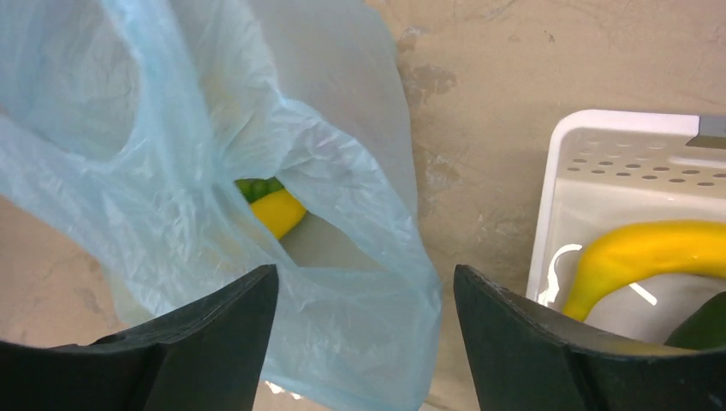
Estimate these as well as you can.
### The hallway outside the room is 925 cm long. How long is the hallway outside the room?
925 cm

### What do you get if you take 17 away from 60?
43

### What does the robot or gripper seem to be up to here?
Moving produce between a bag and a bin

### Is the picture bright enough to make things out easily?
Yes, it's well lit

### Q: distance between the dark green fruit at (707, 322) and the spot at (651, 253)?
4.2cm

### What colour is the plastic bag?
Light blue

